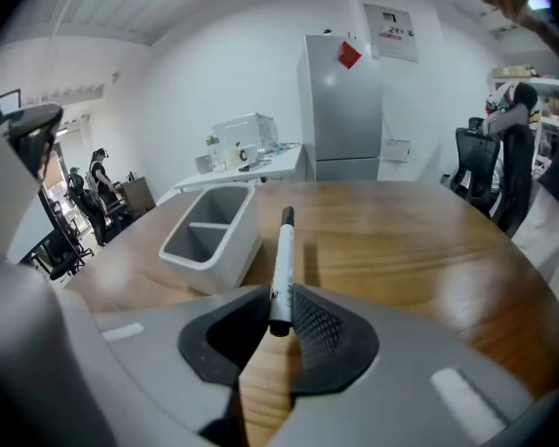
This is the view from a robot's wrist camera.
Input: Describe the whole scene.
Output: A gripper with black fingertips holds a white and black marker above a glossy brown wooden table, next to a white divided container. Behind the table are a grey refrigerator with something red on it, a white table with items on top, and white walls. People and black office chairs are visible toward the left and right sides of the room.
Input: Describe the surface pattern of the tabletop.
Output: Brown wood grain with a glossy sheen
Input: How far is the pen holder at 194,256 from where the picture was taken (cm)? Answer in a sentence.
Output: The pen holder at 194,256 sits about 19.6cm away.
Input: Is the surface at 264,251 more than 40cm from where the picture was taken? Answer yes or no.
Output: no
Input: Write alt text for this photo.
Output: A gripper holds a marker over a wooden table beside a white bin in a bright office-like room.
